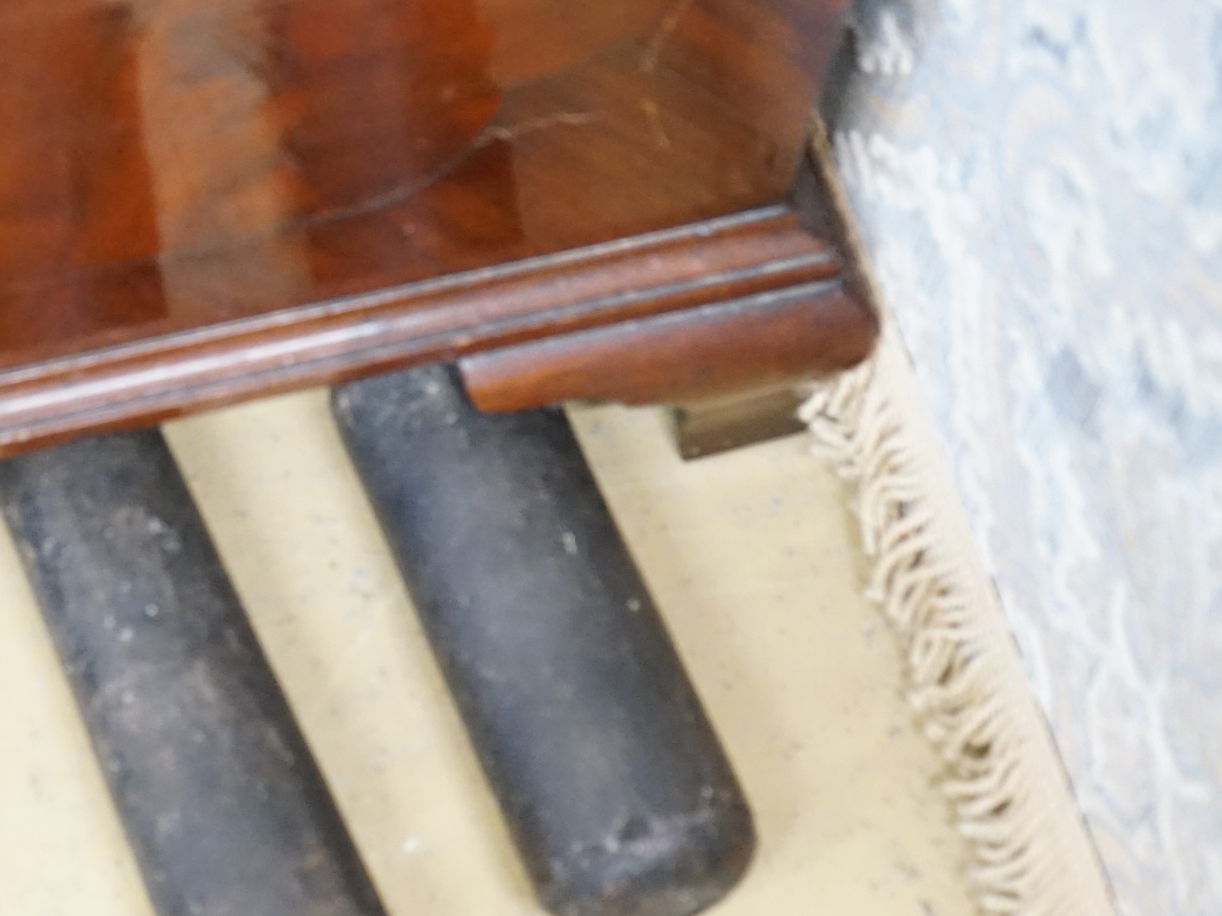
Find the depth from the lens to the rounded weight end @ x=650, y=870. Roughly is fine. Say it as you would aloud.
Eighty-three centimetres
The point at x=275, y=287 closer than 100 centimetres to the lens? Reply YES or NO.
YES
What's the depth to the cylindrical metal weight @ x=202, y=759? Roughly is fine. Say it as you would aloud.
Eighty-five centimetres
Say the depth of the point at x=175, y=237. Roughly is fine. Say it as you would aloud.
Eighty-two centimetres
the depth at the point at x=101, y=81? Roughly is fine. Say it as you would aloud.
Seventy-five centimetres
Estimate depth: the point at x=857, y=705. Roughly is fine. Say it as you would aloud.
Ninety-one centimetres
